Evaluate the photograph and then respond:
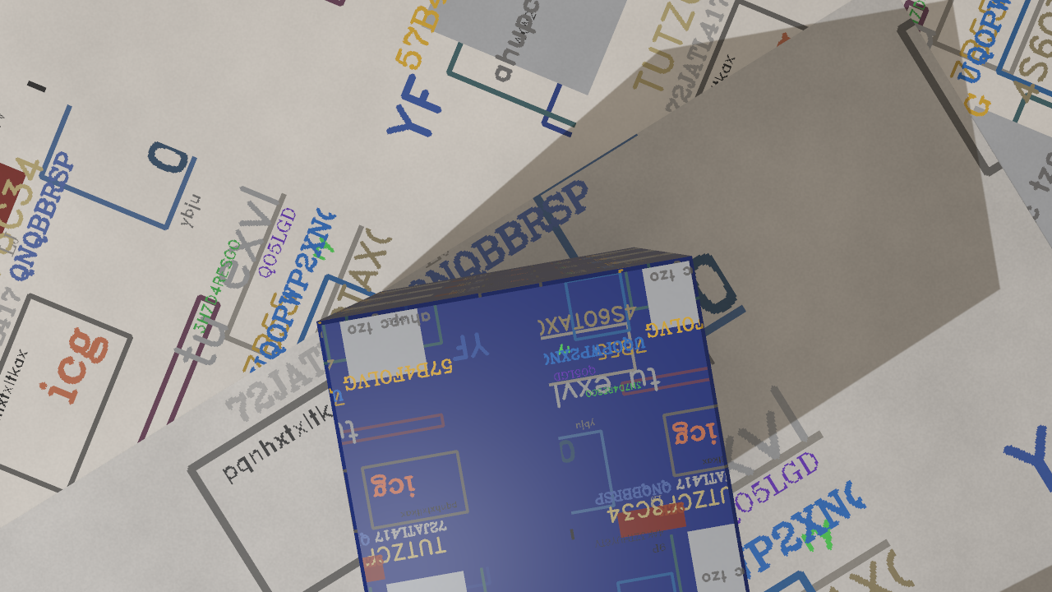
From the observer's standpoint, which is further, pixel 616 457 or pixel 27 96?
pixel 27 96

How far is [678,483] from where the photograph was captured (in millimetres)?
386

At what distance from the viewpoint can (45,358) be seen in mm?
572

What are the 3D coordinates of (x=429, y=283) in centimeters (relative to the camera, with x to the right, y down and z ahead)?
(-2.7, -0.4, 56.7)

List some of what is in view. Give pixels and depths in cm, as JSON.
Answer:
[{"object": "box", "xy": [536, 432], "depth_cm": 38.5}]

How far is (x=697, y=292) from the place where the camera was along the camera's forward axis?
38.5cm

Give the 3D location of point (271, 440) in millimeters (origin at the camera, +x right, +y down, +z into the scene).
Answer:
(-71, 40, 573)

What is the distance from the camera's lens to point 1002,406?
0.57 metres

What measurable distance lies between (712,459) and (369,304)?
0.10 metres

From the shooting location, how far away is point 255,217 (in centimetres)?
57.1

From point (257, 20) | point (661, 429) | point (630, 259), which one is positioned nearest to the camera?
point (661, 429)

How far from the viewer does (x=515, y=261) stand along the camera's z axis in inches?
22.51

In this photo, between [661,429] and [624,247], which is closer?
[661,429]

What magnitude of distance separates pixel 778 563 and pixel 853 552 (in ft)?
0.07

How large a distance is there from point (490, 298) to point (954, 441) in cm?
23.2

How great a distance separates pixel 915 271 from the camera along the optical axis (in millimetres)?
573

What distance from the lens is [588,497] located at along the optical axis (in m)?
0.39
